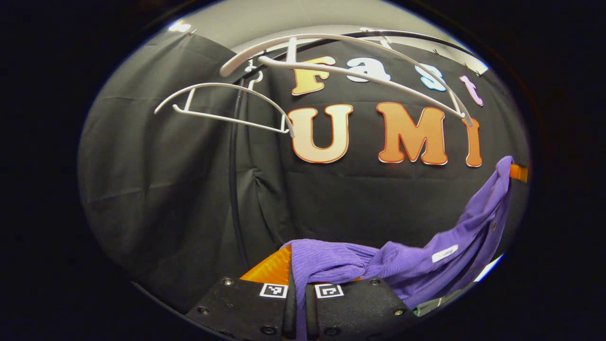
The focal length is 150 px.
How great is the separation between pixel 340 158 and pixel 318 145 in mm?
124

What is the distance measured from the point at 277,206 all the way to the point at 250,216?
0.169 m

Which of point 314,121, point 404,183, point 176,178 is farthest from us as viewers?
point 314,121

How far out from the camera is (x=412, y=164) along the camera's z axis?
1.730ft

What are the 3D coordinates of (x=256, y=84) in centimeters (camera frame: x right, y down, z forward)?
(-29.4, -63.4, 77.1)

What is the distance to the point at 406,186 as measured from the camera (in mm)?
545

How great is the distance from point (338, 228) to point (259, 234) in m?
0.425

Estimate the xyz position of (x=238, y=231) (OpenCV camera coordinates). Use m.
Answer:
(-0.146, 0.151, 0.300)

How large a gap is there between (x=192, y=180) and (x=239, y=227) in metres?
0.385

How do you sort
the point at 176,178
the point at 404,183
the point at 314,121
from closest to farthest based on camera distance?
the point at 176,178 < the point at 404,183 < the point at 314,121

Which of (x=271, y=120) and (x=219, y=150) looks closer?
(x=219, y=150)

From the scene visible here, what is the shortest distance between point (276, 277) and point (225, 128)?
778mm

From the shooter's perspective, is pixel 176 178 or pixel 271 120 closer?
pixel 176 178

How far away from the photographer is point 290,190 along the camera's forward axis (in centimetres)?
78.9

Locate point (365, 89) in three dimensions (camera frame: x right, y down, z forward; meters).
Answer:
(0.292, -0.446, 0.565)

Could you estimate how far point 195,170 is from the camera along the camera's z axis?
51.8cm

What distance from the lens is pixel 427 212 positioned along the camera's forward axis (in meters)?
0.500

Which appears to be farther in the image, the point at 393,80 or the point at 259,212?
the point at 259,212

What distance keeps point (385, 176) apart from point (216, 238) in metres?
0.836

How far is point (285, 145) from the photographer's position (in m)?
0.787

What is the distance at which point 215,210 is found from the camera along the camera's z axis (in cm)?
59.3

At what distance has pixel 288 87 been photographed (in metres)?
0.709

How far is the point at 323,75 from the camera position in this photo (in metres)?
0.625
